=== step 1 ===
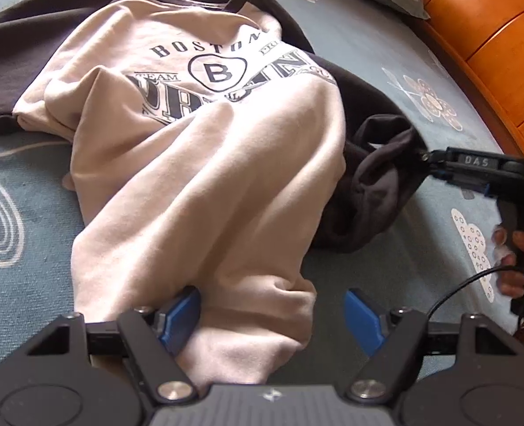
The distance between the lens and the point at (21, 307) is 0.13 metres.
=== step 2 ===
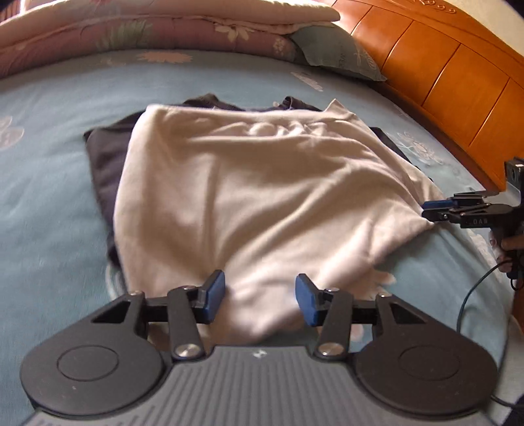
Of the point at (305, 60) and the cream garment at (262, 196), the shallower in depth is the cream garment at (262, 196).
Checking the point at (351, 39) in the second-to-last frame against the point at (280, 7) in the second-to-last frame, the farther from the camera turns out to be the point at (351, 39) in the second-to-last frame.
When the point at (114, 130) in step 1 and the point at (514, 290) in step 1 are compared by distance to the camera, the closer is the point at (114, 130) in step 1.
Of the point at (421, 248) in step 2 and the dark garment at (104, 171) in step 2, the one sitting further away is the point at (421, 248) in step 2.
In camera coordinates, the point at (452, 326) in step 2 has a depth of 0.18 metres.
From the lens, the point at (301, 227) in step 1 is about 0.16 metres away.
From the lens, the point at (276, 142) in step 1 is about 0.16 metres away.
